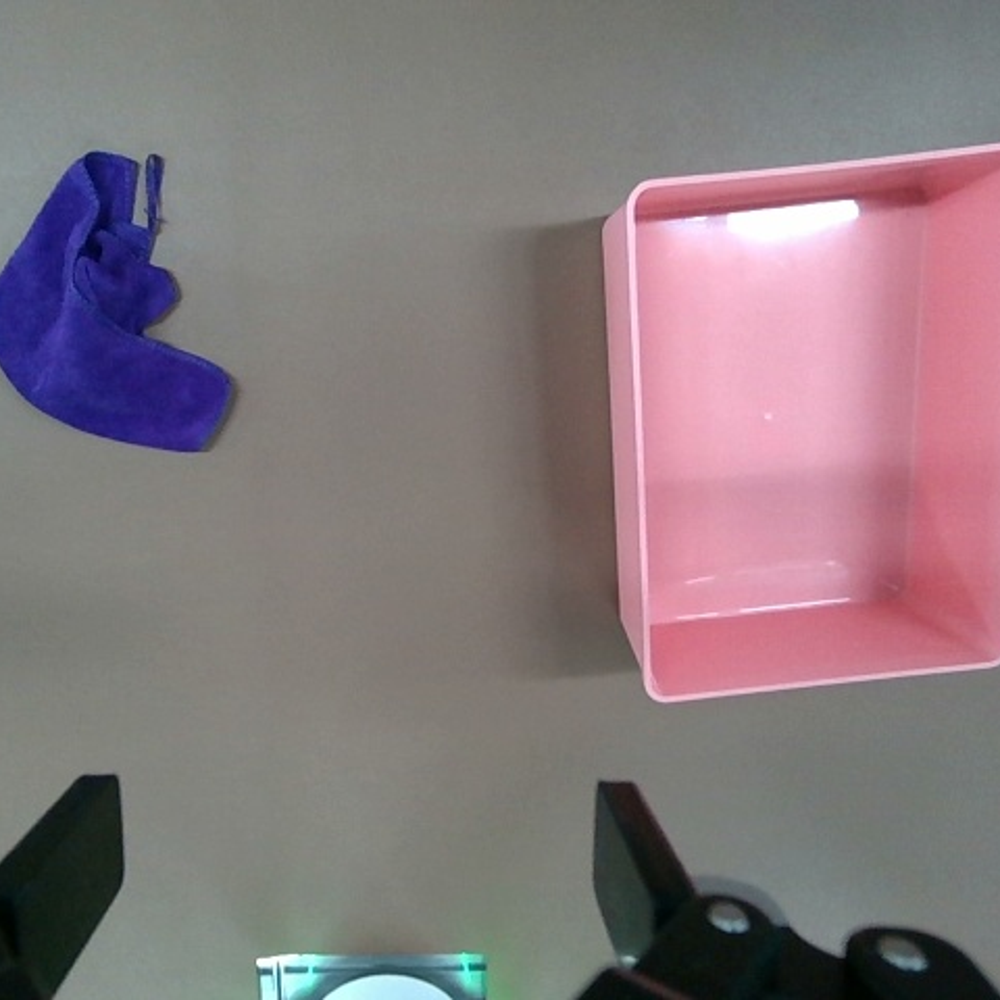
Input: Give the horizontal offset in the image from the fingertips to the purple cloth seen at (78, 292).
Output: 0.20 meters left.
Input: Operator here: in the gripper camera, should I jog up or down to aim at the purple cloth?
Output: Up.
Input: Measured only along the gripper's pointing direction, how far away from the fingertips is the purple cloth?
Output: 0.37 meters.
